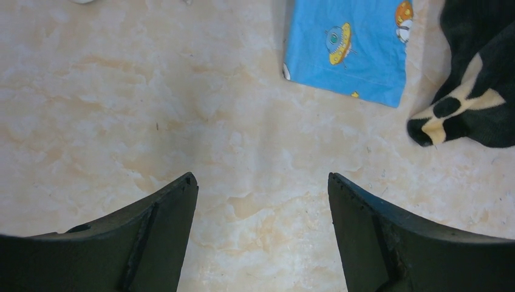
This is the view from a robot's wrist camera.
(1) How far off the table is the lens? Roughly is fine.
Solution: approx. 31 cm
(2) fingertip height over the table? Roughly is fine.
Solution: approx. 16 cm
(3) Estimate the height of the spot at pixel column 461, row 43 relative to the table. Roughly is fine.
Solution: approx. 2 cm
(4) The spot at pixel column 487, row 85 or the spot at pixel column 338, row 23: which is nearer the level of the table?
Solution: the spot at pixel column 338, row 23
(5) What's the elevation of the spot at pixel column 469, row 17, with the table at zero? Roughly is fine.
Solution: approx. 4 cm
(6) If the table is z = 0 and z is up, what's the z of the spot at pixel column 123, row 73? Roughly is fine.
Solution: approx. 0 cm
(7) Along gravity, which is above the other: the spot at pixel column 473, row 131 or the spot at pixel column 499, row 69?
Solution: the spot at pixel column 499, row 69
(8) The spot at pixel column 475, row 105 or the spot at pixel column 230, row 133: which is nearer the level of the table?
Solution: the spot at pixel column 230, row 133
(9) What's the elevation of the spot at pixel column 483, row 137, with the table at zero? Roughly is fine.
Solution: approx. 3 cm
